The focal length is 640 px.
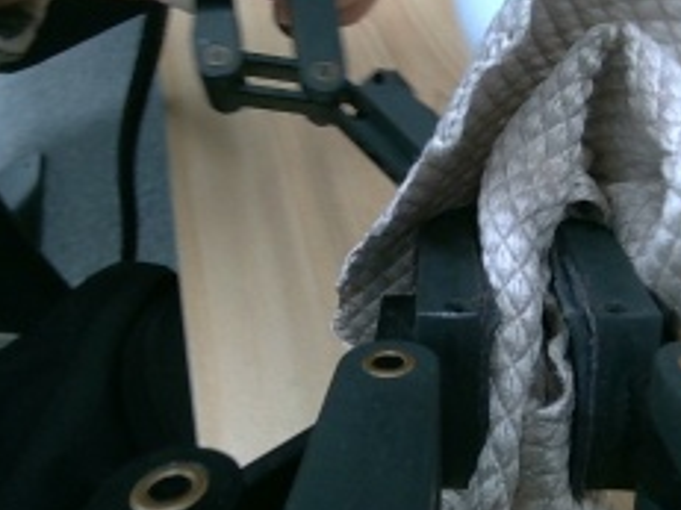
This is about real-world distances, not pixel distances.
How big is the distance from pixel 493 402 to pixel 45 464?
0.826ft

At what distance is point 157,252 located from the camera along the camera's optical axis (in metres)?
1.228

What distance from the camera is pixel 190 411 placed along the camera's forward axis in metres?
0.296

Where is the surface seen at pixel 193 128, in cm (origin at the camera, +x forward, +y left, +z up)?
(33.4, 7.2, 6.4)

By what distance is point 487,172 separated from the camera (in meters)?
0.090

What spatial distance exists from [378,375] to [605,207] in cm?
4.5

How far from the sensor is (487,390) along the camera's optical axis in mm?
78

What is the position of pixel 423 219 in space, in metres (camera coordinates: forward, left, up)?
(0.096, -0.013, 0.005)

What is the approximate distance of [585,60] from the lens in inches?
3.14

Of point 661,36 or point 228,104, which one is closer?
point 661,36

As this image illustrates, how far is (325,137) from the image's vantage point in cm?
29.1

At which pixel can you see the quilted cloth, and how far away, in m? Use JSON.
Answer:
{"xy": [652, 163], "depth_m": 0.082}

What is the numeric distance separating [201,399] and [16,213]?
1.419m

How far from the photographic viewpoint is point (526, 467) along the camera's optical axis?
3.25 inches

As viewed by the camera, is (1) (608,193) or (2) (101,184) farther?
(2) (101,184)

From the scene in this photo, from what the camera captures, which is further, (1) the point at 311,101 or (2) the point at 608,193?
(1) the point at 311,101

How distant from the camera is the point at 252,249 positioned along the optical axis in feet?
0.883
